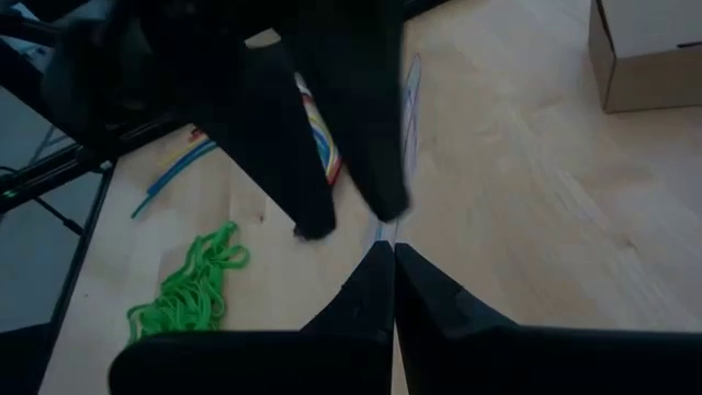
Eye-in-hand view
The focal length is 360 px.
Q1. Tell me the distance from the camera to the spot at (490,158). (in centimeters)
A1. 30.6

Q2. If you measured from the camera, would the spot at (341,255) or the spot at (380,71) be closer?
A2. spot at (380,71)

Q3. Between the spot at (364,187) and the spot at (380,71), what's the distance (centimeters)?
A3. 3.2

